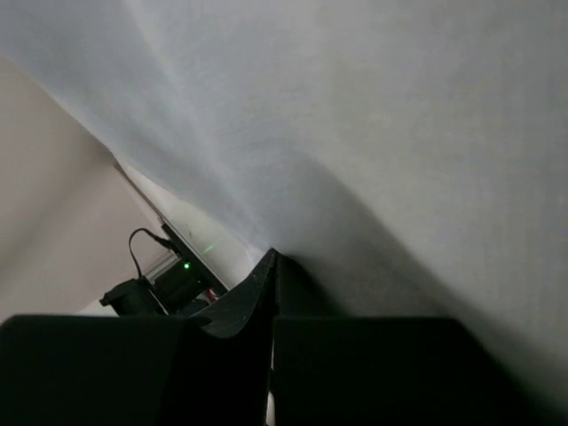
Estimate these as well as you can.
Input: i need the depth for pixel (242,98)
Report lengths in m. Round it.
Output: 0.10 metres
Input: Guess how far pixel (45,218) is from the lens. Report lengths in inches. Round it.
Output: 25 inches
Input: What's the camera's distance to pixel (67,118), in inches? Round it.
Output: 23 inches
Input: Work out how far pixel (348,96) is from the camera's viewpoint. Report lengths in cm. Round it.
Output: 7 centimetres
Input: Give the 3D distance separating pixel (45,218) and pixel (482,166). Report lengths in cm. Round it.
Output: 76 centimetres
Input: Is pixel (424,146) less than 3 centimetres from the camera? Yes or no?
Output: No
